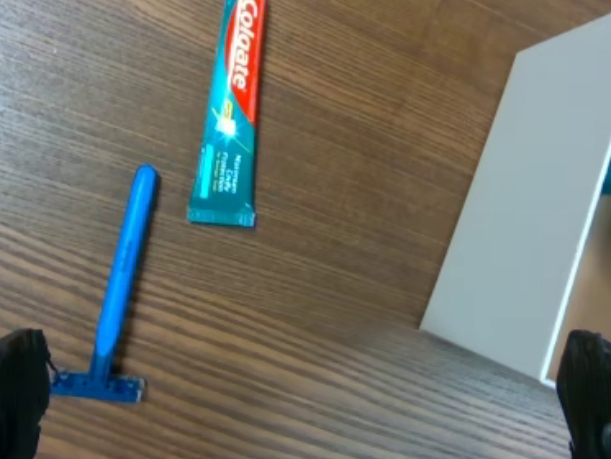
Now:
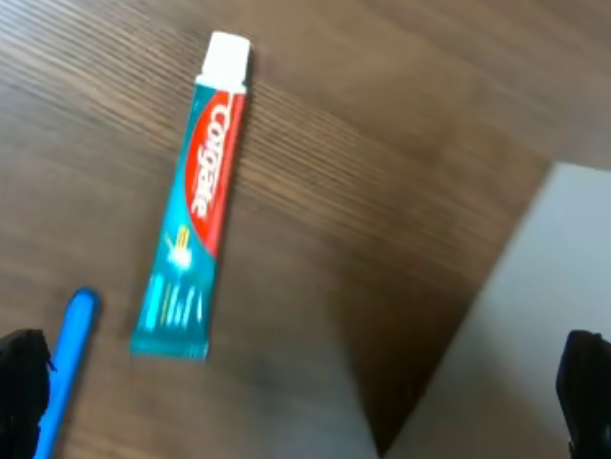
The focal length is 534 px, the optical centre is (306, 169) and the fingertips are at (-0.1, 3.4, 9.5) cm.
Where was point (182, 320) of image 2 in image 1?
[232, 187]
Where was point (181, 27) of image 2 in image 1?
out of view
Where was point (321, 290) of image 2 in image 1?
[345, 166]
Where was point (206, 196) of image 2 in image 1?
[243, 72]
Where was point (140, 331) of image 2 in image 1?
[195, 201]
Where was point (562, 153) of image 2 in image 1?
[520, 47]
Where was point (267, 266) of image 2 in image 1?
[297, 146]
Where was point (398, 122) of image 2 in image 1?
[387, 25]
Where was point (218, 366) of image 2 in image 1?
[265, 238]
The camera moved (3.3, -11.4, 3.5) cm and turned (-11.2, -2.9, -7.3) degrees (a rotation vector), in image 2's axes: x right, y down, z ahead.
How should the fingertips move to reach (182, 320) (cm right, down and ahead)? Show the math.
Same point in image 1: (232, 187)
Lens distortion: small
With the camera's turn undone = (232, 187) rotated by (11.2, 2.9, 7.3) degrees = (264, 74)
Parallax in y = 74 - 320 = -246 px
Pixels from centre = 74 - 169 = -95 px
Depth = (focal length × move down - pixels from centre × move ahead) / parallax = (534 × (-11.4) - (-95) × 3.5) / (-246) = (-6087.6 - (-332.5)) / (-246) = -5755.1 / (-246) = 23.4 cm
Right of the camera = (x - centre x) × depth / focal length = (182 - 306) × 23.4 / 534 = -5.4 cm
Down from the camera = (y - centre y) × depth / focal length = (320 - 169) × 23.4 / 534 = 6.6 cm
Offset = (right, down, depth) - fingertips = (-5.4, 6.6, 23.4) - (-0.1, 3.4, 9.5) = (-5.3, 3.2, 13.9) cm
Would the fingertips close on that exact spot? no
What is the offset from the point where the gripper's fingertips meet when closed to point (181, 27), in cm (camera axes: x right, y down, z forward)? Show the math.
Same point in image 1: out of view, so can't triangulate
Depth ≈ 22.6 cm
Right of the camera = (x - centre x) × depth / focal length = (181 - 306) × 22.6 / 534 = -5.3 cm
Down from the camera = (y - centre y) × depth / focal length = (27 - 169) × 22.6 / 534 = -6.0 cm
Offset = (right, down, depth) - fingertips = (-5.3, -6.0, 22.6) - (-0.1, 3.4, 9.5) = (-5.2, -9.4, 13.1) cm
Would the fingertips close on that exact spot? no
